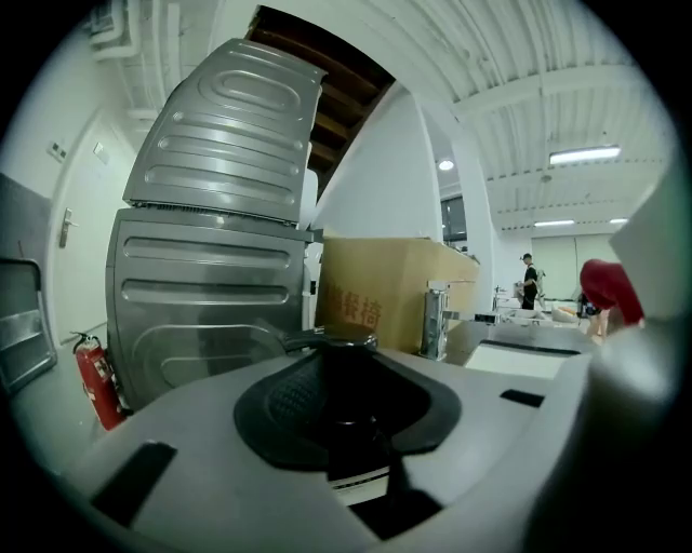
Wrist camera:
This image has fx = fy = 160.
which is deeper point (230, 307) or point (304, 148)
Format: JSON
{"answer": "point (304, 148)"}
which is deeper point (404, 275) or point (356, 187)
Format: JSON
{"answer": "point (356, 187)"}
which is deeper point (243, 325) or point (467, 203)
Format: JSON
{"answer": "point (467, 203)"}
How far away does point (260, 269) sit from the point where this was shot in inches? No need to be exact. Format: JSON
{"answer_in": 15}
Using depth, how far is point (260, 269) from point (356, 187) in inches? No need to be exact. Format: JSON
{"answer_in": 56}
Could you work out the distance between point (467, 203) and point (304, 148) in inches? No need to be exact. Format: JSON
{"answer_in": 67}
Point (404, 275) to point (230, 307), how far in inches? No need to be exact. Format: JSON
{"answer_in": 17}
